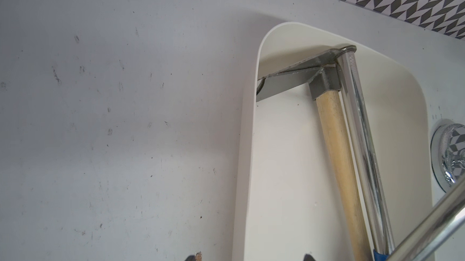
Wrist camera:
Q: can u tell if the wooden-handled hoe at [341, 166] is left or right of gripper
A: right
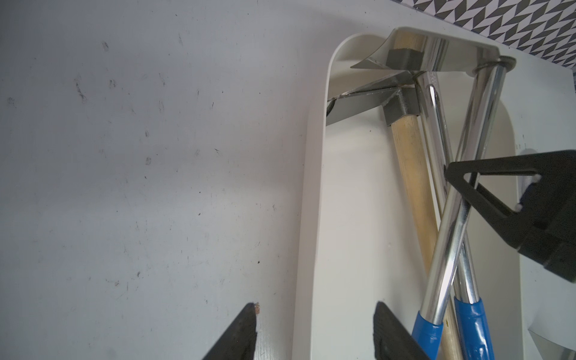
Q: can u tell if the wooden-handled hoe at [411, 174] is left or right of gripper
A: right
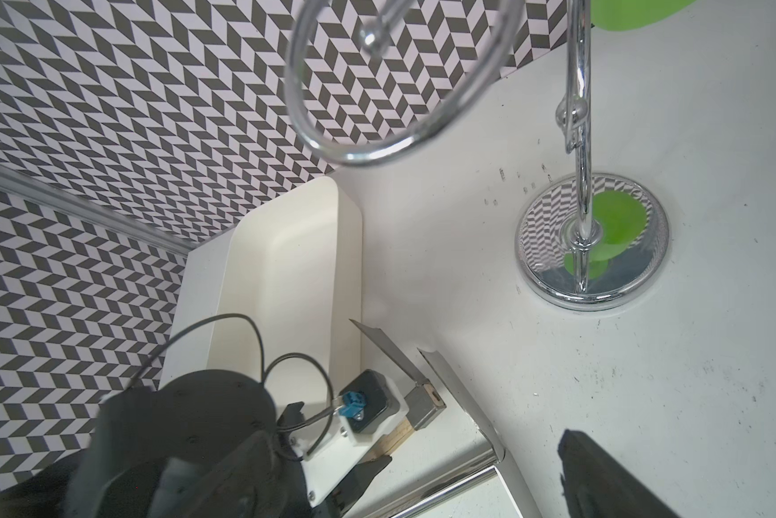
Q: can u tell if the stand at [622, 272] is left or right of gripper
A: right
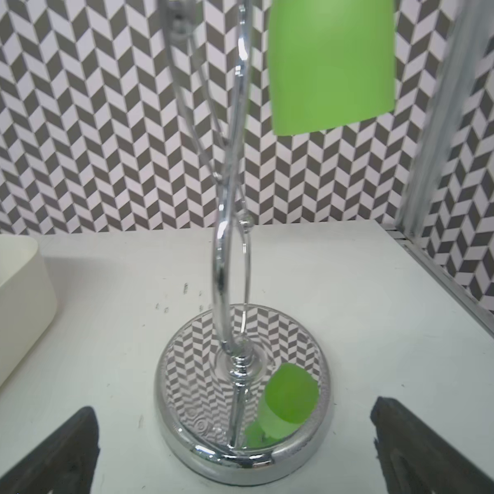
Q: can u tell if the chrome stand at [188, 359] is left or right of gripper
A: left
